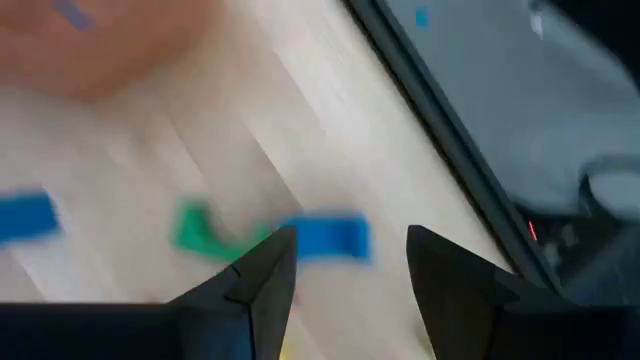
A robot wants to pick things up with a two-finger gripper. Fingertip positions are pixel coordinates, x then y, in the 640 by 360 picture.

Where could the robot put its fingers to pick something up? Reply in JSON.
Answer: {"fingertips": [[288, 235], [379, 237]]}

